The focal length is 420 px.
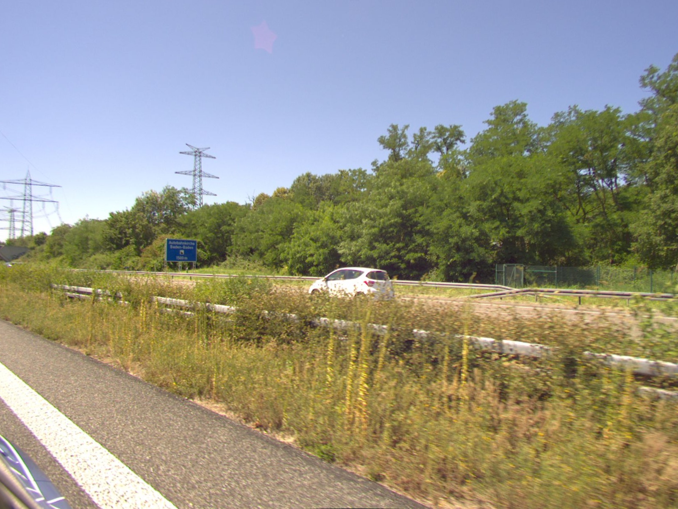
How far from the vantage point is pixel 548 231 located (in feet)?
106

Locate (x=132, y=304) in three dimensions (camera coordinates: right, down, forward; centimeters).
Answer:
(-410, 97, 863)

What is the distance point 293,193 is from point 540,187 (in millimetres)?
51946

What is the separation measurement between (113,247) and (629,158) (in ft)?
250

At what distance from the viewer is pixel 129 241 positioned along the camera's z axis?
242 feet

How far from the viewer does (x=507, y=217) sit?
3471 cm

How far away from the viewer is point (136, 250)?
65.6 m

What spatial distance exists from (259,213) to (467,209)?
35706mm

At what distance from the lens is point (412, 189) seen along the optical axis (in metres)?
37.2

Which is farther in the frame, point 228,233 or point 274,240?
point 228,233

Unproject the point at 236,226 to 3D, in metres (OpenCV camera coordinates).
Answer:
(-15.02, -3.99, 62.86)

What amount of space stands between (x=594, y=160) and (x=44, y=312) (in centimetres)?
4466

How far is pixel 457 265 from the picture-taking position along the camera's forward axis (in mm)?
33711

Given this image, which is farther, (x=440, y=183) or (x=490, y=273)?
(x=440, y=183)

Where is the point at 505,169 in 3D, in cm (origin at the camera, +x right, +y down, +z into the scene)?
(1366, -673, 3398)

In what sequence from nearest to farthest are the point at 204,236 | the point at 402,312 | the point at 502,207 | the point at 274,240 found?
the point at 402,312 < the point at 502,207 < the point at 274,240 < the point at 204,236

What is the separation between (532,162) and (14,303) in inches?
1407

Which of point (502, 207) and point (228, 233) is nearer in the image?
point (502, 207)

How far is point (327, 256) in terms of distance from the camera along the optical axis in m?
41.5

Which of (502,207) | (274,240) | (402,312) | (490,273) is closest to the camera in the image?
(402,312)

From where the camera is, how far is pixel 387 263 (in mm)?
35297

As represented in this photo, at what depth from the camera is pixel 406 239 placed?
35931mm

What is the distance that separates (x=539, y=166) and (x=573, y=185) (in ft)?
74.2
